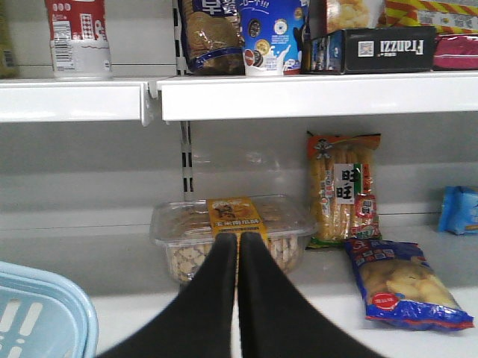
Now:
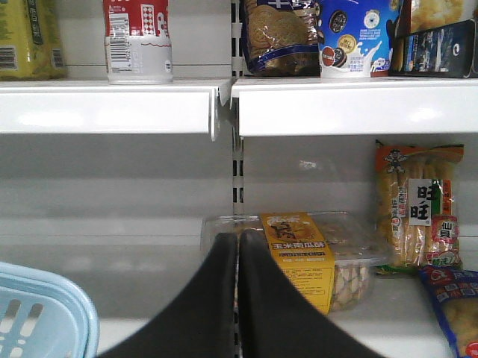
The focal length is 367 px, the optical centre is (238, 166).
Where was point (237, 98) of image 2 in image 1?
[160, 91]
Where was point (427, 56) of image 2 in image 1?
[322, 57]
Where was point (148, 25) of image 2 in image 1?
[87, 31]
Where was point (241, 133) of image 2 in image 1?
[166, 119]
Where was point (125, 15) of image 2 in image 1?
[67, 22]
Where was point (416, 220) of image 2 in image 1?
[341, 199]
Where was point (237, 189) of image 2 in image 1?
[187, 179]
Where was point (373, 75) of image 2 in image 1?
[285, 73]
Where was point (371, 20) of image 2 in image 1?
[280, 27]
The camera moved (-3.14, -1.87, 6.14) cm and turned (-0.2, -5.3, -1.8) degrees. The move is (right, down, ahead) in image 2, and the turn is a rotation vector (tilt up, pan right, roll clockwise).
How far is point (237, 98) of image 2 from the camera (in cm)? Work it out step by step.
Match in image 1: (160, 91)
Lens distortion: small
With the camera's turn undone = (160, 91) rotated by (0.2, 5.3, 1.8) degrees = (197, 89)
Disparity in x = 197 − 237 = -40 px
Pixels from centre = 197 − 238 = -41 px
Depth = (focal length × move right − pixels from centre × move ahead) / disparity = (367 × (-3.14) − (-41) × 6.14) / (-40) = (-1152.38 − (-251.74)) / (-40) = -900.64 / (-40) = 22.5 cm
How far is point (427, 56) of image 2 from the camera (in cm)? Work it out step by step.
Match in image 1: (322, 57)
Lens distortion: small
With the camera's turn undone = (322, 57) rotated by (0.2, 5.3, 1.8) degrees = (362, 56)
Disparity in x = 362 − 427 = -65 px
Pixels from centre = 362 − 238 = 124 px
Depth = (focal length × move right − pixels from centre × move ahead) / disparity = (367 × (-3.14) − 124 × 6.14) / (-65) = (-1152.38 − 761.36) / (-65) = -1913.74 / (-65) = 29.4 cm
